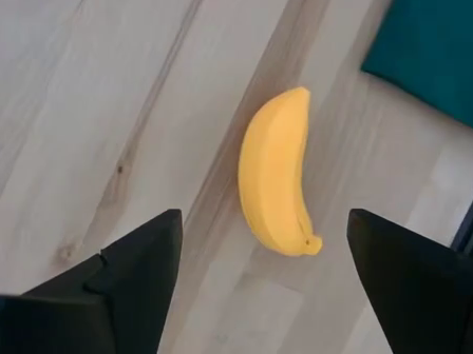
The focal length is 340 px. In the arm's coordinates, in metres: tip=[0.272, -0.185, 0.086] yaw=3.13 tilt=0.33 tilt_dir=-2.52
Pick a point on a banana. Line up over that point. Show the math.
Banana: pixel (275, 138)
Where the gripper would land: (211, 175)
Offset right in the picture ~ 0.029 m
Offset up in the picture ~ 0.022 m
Picture right, in the arm's axes = (cos(yaw), sin(yaw)) = (cos(3.13), sin(3.13)) = (-1.000, 0.012)
Picture up, in the arm's axes = (-sin(yaw), cos(yaw)) = (-0.012, -1.000)
Move = offset right * picture right + offset up * picture up = 0.029 * (-1.000, 0.012) + 0.022 * (-0.012, -1.000) = (-0.029, -0.022) m
New position = tip + move = (0.272, -0.185) + (-0.029, -0.022) = (0.243, -0.207) m
Length of the move = sqrt((-0.029)**2 + (-0.022)**2) = 0.036 m
Lined up to begin with (within 0.02 m)? 0.036 >= 0.02, so no
